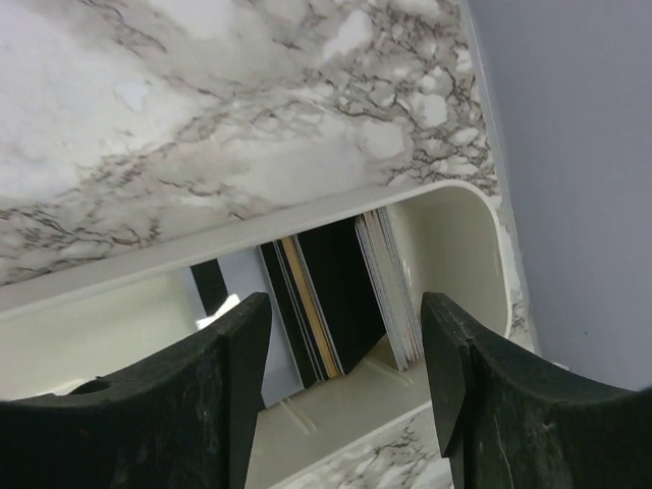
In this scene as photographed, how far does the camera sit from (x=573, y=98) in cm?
29.3

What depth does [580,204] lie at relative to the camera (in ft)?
1.060

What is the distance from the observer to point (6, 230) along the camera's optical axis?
7.91 inches

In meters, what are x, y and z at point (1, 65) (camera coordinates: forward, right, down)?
(0.195, -0.134, -0.074)

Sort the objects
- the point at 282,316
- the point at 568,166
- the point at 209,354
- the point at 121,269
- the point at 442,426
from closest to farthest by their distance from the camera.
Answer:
the point at 209,354, the point at 442,426, the point at 121,269, the point at 282,316, the point at 568,166

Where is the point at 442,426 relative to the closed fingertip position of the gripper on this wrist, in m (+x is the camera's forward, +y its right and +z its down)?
(-0.034, 0.024, 0.029)

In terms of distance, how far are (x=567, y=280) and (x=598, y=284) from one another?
0.028m

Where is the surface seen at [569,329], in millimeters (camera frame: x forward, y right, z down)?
(378, 221, 77)

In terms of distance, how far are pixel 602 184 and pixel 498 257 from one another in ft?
0.469

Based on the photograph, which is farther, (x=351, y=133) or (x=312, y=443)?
(x=351, y=133)

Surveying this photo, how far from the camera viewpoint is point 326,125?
10.10 inches

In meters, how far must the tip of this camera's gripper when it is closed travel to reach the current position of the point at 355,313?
0.107

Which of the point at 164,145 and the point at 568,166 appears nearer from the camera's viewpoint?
the point at 164,145

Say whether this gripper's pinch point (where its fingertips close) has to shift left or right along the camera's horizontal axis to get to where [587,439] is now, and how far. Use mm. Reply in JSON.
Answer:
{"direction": "right", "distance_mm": 21}

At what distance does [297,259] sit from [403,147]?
104mm

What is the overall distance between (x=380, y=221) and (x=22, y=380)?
0.185 meters

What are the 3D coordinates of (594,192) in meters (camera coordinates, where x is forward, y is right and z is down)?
(0.308, 0.199, -0.039)

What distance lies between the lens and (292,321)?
0.806 feet

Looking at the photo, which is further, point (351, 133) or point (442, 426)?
point (351, 133)

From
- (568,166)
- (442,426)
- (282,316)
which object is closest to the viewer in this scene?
(442,426)

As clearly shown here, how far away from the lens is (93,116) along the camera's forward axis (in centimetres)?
21.0

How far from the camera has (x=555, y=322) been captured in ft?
1.274

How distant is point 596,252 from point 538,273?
63mm

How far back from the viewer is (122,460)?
6.0cm

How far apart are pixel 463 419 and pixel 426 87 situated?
23.9 centimetres

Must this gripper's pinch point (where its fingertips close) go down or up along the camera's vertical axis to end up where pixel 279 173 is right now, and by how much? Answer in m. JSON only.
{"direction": "up", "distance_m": 0.058}

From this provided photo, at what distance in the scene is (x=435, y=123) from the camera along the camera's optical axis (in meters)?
0.288
